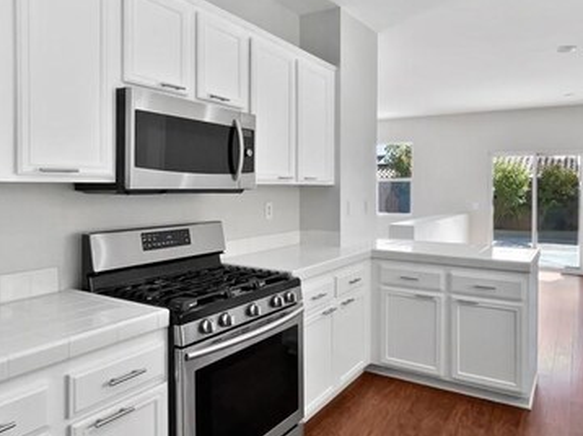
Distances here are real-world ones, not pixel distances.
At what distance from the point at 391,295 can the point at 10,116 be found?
94.7 inches

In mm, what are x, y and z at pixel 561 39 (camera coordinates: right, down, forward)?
(2373, -1565, 3863)

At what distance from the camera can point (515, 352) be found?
2727 mm

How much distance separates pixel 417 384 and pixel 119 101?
2569 mm

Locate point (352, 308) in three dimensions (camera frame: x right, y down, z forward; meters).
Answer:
(0.41, 0.59, 3.03)

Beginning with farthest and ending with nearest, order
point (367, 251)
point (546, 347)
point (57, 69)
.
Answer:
point (546, 347) > point (367, 251) > point (57, 69)

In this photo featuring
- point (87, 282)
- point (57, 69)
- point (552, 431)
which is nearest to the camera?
point (57, 69)

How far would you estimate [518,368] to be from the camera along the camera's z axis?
2.72m

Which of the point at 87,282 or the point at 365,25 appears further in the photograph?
the point at 365,25

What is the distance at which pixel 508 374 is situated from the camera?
276 centimetres

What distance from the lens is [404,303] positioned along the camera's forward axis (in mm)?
3139

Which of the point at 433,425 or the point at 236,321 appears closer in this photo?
the point at 236,321

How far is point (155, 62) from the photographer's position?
2.14m

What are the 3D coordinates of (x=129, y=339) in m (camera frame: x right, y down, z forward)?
(-0.53, 0.41, 1.63)

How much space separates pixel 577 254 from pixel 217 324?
6.98 metres

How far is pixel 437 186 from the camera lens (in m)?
8.20

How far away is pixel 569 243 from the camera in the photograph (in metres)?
7.02

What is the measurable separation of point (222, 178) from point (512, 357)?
79.9 inches

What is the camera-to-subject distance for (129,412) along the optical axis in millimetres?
1635

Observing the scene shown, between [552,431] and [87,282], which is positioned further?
[552,431]

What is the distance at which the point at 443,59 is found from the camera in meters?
4.59

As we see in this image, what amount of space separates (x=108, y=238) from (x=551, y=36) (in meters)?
3.82

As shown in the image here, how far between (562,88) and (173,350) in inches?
237
